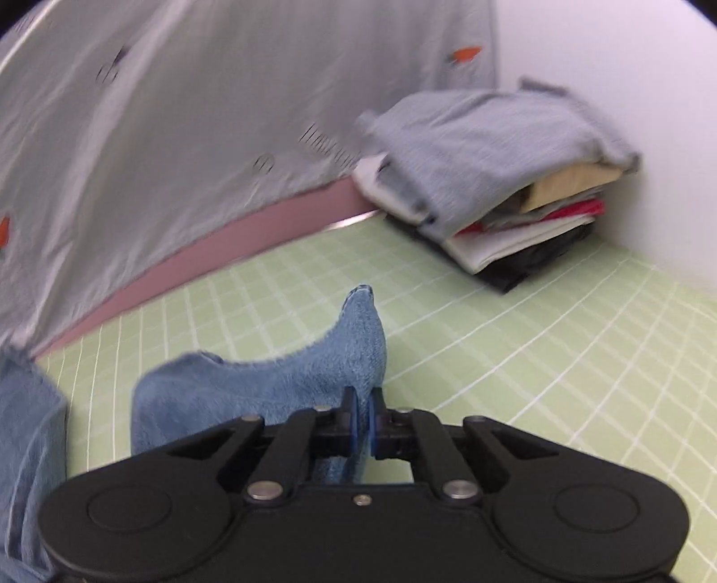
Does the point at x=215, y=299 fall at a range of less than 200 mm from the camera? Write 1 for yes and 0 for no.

0

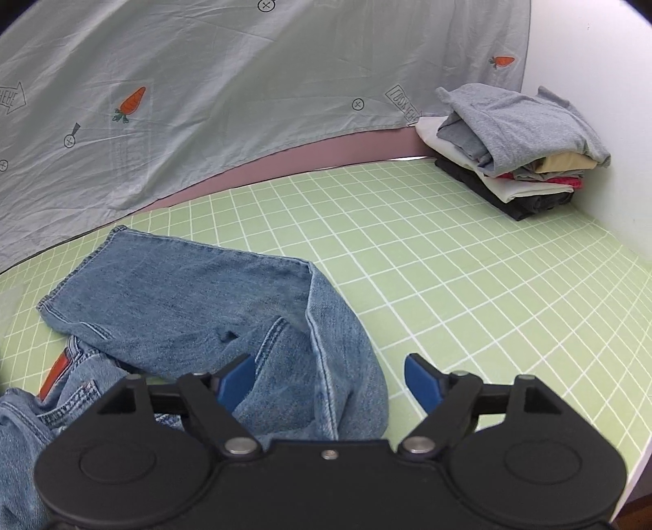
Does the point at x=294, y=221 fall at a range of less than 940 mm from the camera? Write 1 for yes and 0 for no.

1

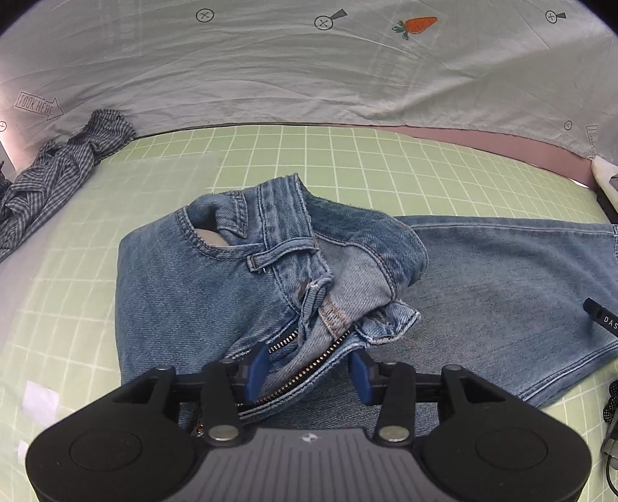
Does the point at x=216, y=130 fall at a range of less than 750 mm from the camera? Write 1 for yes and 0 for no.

1

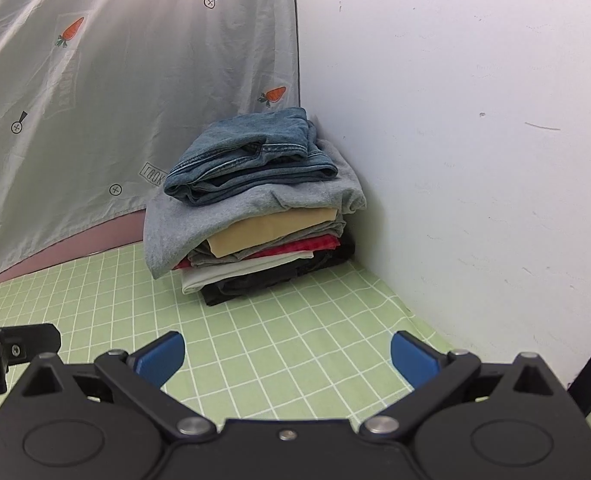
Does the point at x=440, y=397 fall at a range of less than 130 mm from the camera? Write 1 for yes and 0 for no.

1

